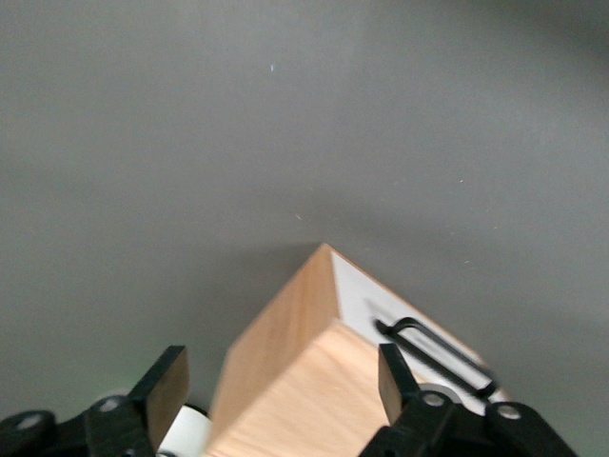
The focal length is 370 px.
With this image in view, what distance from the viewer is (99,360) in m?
0.64

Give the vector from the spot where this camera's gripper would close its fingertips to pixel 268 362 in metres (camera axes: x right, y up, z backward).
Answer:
(-0.036, -0.094, -0.279)

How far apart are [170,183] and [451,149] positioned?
0.40m

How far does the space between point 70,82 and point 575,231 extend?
0.74 meters

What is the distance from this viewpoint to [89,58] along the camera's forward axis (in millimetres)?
467

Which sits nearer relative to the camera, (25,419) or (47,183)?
(25,419)

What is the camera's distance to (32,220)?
1.786 ft

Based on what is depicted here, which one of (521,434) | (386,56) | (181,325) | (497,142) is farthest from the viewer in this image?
(181,325)

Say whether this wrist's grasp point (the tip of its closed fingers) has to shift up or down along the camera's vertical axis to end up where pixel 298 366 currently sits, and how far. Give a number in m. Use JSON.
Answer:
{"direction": "down", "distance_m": 0.075}

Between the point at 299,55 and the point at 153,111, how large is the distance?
207mm

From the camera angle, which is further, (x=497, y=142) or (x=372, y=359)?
(x=497, y=142)

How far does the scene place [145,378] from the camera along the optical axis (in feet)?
0.41

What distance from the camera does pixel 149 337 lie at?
0.62m

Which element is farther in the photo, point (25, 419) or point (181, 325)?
point (181, 325)

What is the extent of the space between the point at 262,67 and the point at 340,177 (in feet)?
0.58

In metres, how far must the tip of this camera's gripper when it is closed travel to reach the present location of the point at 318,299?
0.28

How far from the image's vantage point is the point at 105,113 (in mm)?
491

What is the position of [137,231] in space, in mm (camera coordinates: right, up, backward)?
(-255, 1, -552)

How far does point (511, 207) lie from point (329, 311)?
33.9 centimetres

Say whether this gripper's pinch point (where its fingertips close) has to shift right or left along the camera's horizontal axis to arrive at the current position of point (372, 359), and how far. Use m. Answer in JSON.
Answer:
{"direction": "right", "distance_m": 0.077}

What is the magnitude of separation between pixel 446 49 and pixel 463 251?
287 millimetres

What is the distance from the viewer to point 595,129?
50.1 centimetres

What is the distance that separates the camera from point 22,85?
1.568 feet

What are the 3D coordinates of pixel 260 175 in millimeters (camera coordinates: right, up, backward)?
(-67, 80, -522)

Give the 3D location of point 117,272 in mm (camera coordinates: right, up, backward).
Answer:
(-298, -63, -576)

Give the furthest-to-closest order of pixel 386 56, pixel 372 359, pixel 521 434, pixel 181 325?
pixel 181 325
pixel 386 56
pixel 372 359
pixel 521 434

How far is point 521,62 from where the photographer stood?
1.544 ft
